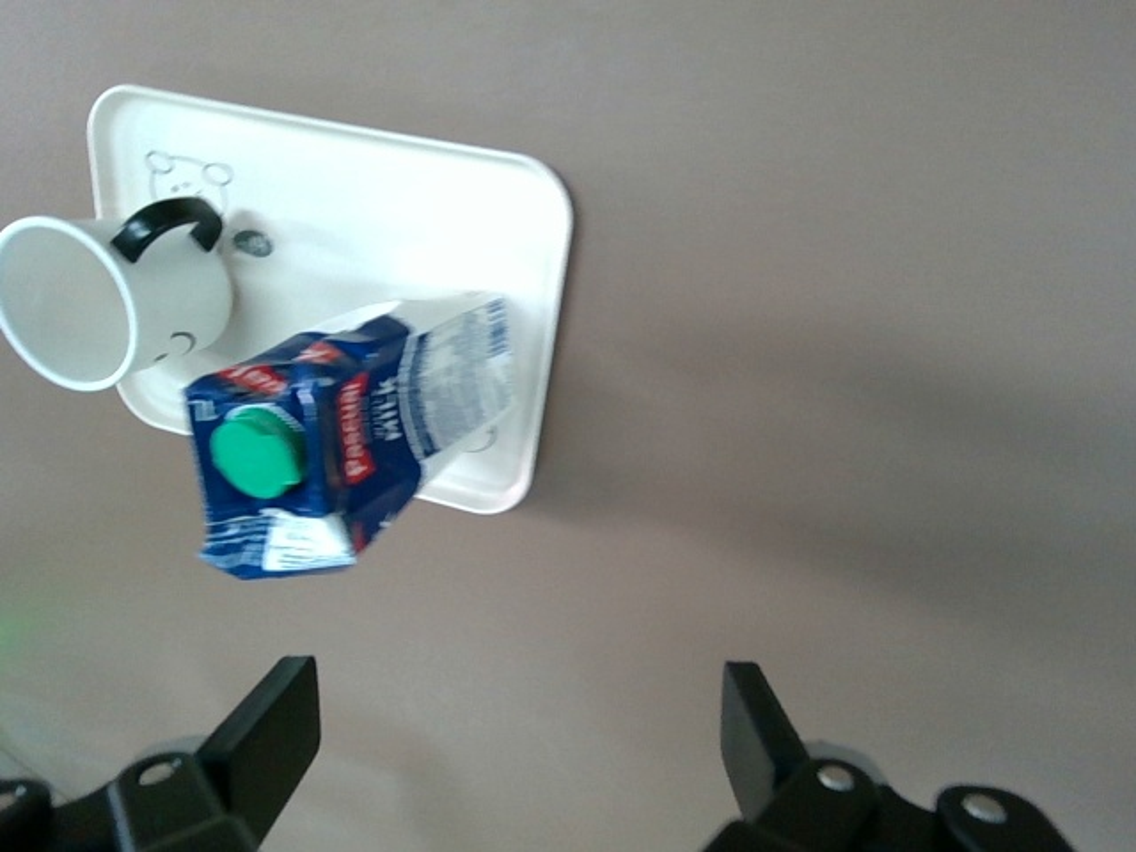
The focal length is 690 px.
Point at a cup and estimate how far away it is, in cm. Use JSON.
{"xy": [103, 300], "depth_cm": 42.1}
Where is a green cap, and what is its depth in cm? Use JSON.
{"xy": [254, 448], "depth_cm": 22.8}
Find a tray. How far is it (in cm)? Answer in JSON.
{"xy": [348, 217], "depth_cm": 40.4}
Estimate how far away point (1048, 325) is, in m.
0.342
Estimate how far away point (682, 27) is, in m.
0.333
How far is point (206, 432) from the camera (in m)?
0.240
